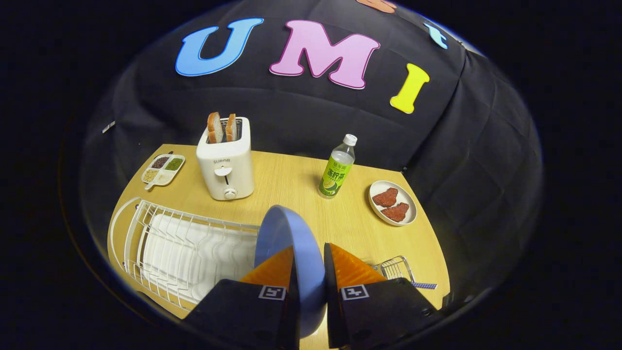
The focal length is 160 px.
Quick one: depth of the spot at 319,133? [meters] 0.594 m
Quick one: depth of the spot at 243,127? [meters] 0.336 m
Quick one: depth of the spot at 389,128? [meters] 0.631 m
